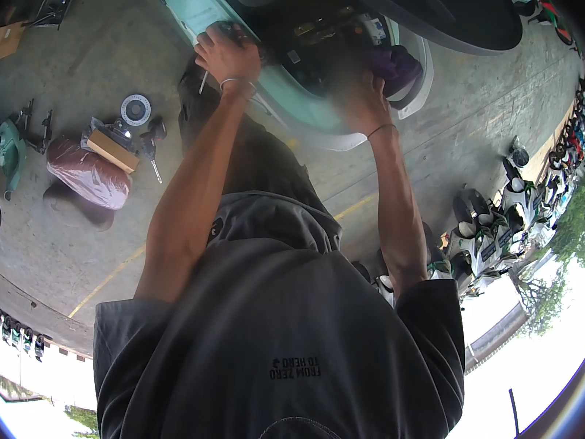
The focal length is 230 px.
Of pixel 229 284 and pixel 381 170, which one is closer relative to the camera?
pixel 229 284

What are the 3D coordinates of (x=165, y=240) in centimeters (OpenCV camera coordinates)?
(-13.7, 2.3, 21.5)

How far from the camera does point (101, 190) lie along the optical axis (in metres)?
0.944

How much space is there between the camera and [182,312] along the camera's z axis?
0.603 feet

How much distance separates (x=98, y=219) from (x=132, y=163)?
649 millimetres

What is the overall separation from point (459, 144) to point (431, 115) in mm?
730

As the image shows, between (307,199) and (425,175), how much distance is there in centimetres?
195.5

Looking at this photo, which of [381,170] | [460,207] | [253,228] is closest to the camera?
[381,170]

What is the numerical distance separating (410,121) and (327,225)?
4.573 feet

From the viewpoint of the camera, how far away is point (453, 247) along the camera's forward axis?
2.382 m

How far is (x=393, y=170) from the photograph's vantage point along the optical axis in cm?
30.3

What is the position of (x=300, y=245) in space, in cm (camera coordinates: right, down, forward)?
(1.5, 4.7, 41.6)

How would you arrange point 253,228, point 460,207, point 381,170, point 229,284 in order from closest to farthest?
point 229,284 → point 381,170 → point 253,228 → point 460,207

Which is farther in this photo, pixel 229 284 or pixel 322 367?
pixel 229 284

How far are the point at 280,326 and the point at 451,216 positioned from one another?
3277 millimetres

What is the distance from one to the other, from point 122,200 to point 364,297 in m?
1.391

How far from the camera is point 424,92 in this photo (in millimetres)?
365

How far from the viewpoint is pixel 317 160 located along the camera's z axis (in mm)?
1488

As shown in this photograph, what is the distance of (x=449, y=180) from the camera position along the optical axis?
84.00 inches

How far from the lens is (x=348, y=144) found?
1.358 ft

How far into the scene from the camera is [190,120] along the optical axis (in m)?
0.524

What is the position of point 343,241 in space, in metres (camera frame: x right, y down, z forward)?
(0.481, 0.205, 2.108)
